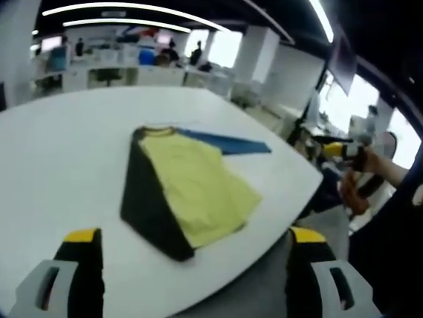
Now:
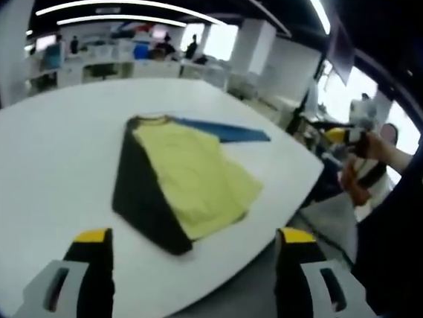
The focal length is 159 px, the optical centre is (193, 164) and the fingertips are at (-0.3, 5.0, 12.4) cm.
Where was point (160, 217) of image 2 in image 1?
[165, 227]
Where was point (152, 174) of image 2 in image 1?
[158, 185]
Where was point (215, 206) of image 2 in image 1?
[218, 217]
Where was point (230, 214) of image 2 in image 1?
[231, 224]
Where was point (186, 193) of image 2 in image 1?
[191, 204]
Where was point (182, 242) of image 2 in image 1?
[185, 250]
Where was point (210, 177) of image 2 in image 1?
[213, 189]
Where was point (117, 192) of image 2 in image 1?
[125, 202]
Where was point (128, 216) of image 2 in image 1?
[136, 224]
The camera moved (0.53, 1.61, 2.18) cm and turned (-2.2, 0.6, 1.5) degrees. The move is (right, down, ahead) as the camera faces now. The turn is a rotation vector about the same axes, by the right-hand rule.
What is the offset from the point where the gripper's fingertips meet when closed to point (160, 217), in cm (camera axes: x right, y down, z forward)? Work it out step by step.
Same point in image 1: (165, 227)
Lens distortion: small
Corrected for the turn = (165, 227) rotated by (2.2, -0.6, -1.5) degrees = (165, 221)
Parallax in x = 165 − 160 = 5 px, too small to triangulate
Estimated depth ≈ 25.0 cm
Right of the camera ≈ -5.5 cm
Down from the camera ≈ 8.9 cm
Offset = (right, down, depth) − fingertips = (-5.5, 8.9, 25.0) − (-0.3, 5.0, 12.4) = (-5.2, 3.9, 12.6) cm
Between the fingers? no
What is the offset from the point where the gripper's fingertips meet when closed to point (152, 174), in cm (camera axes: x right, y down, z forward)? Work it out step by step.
Same point in image 1: (158, 185)
Lens distortion: small
Corrected for the turn = (158, 185) rotated by (2.2, -0.6, -1.5) degrees = (157, 180)
Parallax in y = 180 − 174 = 6 px, too small to triangulate
Estimated depth ≈ 30.3 cm
Right of the camera = (x − centre x) × depth ÷ focal length = (152 − 193) × 30.3 ÷ 159 = -7.8 cm
Down from the camera = (y − centre y) × depth ÷ focal length = (174 − 164) × 30.3 ÷ 159 = 1.9 cm
Offset = (right, down, depth) − fingertips = (-7.8, 1.9, 30.3) − (-0.3, 5.0, 12.4) = (-7.5, -3.1, 17.9) cm
Between the fingers? no
